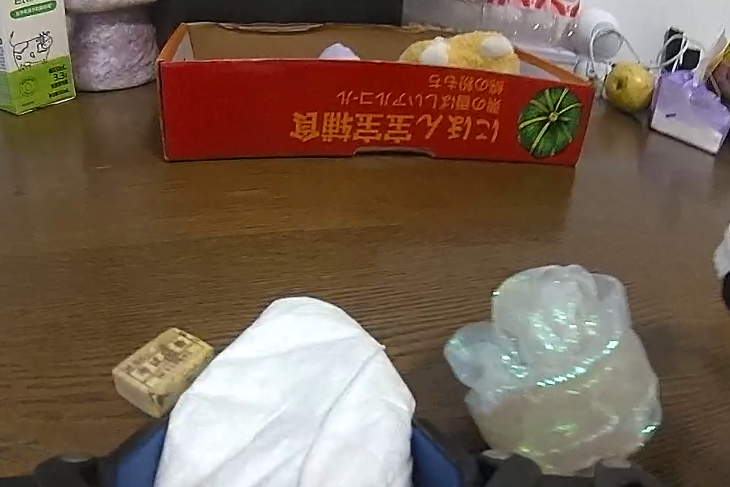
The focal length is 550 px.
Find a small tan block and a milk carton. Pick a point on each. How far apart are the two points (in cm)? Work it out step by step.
Small tan block: pixel (162, 369), depth ≈ 18.1 cm
Milk carton: pixel (22, 22), depth ≈ 44.6 cm
Gap across the image ≈ 37.0 cm
Depth gap = 44.6 - 18.1 = 26.5 cm
Straight-line distance = √(gap across the image² + depth gap²) = √(37.0² + 26.5²) = 45.5 cm
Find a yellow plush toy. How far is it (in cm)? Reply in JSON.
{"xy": [460, 48], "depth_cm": 38.1}
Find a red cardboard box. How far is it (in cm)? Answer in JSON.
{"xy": [373, 117], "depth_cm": 35.9}
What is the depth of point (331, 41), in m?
0.532
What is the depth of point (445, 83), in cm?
34.6
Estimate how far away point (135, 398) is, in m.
0.180
